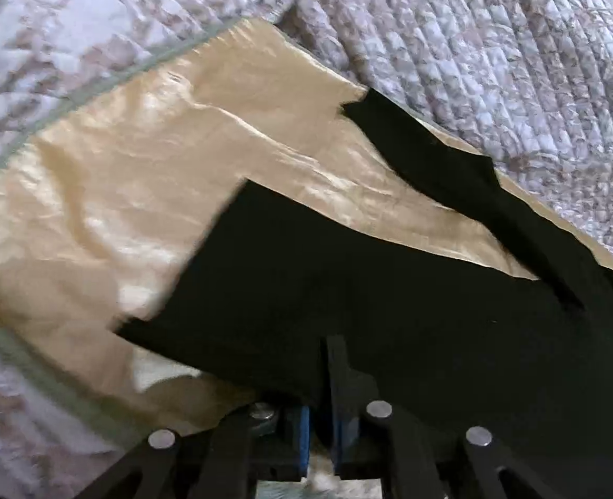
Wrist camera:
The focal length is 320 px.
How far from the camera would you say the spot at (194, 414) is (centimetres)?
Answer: approx. 11.3 centimetres
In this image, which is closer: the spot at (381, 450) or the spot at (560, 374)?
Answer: the spot at (381, 450)
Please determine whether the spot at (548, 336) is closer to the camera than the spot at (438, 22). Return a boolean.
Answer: true
